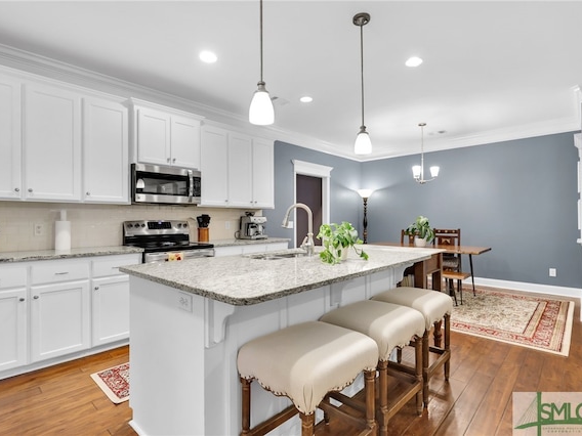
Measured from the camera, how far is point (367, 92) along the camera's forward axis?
3.60m

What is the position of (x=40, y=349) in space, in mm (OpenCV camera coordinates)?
(-1911, 1004, 2445)

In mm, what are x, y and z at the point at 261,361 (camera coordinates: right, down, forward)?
(-115, 569, 1270)

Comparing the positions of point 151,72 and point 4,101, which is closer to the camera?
point 4,101

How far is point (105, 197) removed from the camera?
9.97 ft

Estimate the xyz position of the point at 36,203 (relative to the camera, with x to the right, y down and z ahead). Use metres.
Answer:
(-2.28, -0.13, 2.87)

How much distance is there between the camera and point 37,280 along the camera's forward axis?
2424 millimetres

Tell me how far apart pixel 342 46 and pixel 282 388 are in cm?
257

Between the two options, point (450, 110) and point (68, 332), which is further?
point (450, 110)

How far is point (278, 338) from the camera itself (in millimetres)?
1385

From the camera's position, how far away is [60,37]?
249 centimetres

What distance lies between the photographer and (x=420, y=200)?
6.10m

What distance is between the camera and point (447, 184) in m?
5.77

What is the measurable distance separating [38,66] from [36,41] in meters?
0.36

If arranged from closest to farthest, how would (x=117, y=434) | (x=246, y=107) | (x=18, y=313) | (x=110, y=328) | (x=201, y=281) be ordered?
(x=201, y=281)
(x=117, y=434)
(x=18, y=313)
(x=110, y=328)
(x=246, y=107)

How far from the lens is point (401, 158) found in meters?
6.41

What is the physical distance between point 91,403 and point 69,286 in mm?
974

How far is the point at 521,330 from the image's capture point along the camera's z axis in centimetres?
326

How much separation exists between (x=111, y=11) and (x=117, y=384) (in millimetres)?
2592

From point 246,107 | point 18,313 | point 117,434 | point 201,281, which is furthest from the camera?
point 246,107

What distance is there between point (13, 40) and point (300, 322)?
309 centimetres

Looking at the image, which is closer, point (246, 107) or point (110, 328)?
point (110, 328)

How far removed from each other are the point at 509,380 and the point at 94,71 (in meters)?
4.36
